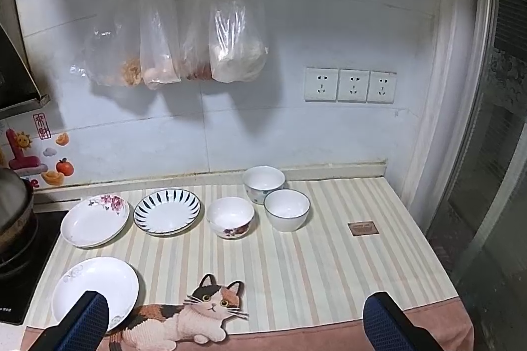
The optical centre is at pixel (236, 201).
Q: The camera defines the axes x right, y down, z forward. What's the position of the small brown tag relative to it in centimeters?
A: (32.0, 5.7, 74.0)
